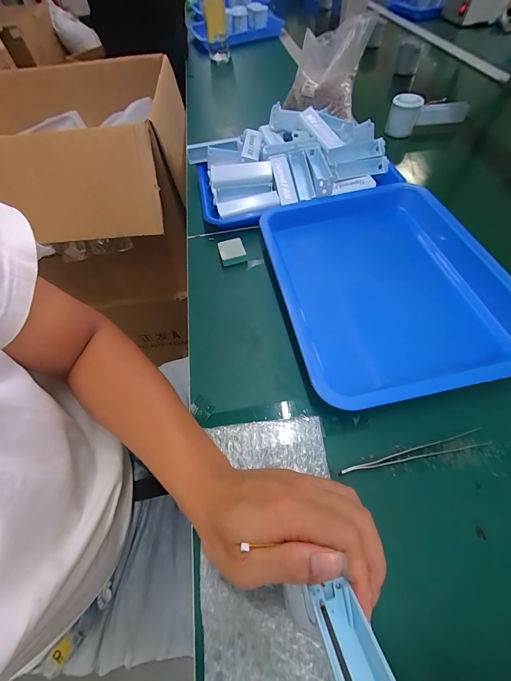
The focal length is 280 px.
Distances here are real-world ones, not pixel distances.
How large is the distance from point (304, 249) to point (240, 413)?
1.086 feet

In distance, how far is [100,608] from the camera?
0.313 meters

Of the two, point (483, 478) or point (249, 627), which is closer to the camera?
point (249, 627)

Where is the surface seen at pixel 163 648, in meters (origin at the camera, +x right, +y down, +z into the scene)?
(-0.113, 0.375, 0.343)

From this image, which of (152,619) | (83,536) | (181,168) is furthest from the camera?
(181,168)

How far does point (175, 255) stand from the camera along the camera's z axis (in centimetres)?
71.2

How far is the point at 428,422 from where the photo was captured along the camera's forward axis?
0.916ft

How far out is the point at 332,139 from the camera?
48.7cm

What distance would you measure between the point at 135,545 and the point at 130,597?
5.0 cm

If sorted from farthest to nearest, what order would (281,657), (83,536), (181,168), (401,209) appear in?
(181,168) → (401,209) → (83,536) → (281,657)

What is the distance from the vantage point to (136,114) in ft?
2.042

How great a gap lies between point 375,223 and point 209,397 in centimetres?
38.5

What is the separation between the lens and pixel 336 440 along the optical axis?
280 millimetres

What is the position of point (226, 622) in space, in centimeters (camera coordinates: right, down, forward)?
(-2.2, 21.4, 21.3)

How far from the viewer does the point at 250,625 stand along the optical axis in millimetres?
208

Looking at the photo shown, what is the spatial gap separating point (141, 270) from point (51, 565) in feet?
2.171

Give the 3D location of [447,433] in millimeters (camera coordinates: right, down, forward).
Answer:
(186, 90, 272)

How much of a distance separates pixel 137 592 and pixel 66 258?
0.542 m

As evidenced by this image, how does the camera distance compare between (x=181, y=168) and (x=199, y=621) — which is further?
(x=181, y=168)

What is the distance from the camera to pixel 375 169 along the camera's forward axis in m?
0.486

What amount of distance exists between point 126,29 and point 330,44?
0.804 metres

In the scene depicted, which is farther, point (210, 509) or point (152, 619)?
point (152, 619)

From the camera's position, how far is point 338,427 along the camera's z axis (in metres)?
0.288
